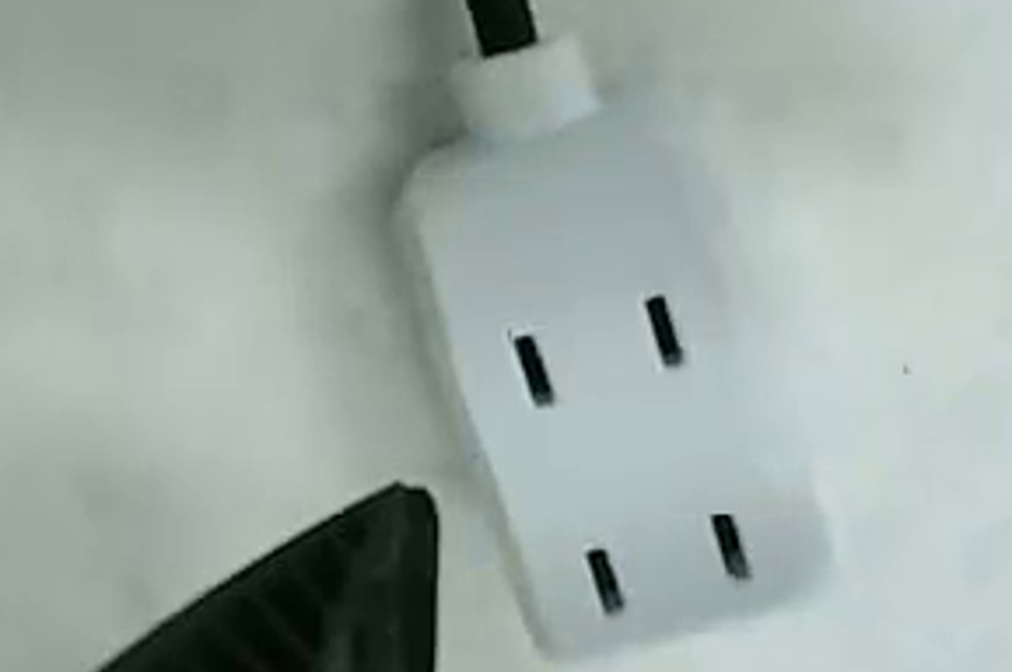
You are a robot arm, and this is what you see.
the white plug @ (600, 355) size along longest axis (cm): 6.2
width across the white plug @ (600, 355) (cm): 2.8
